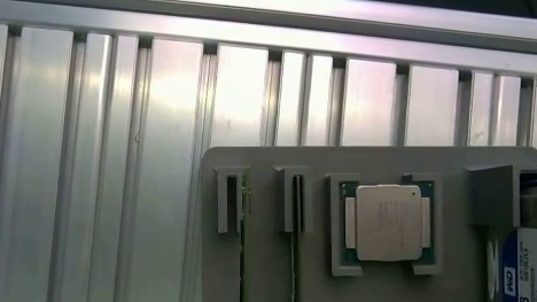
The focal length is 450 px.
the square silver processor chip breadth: 3.8 centimeters
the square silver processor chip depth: 25.5 centimeters
